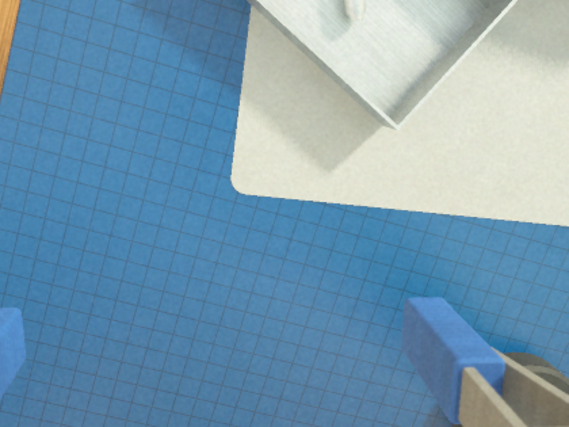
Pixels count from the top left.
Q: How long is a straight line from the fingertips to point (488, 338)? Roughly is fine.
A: 36 centimeters.
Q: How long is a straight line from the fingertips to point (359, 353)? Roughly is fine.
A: 32 centimeters.
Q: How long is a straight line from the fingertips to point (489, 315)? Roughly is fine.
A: 35 centimeters.
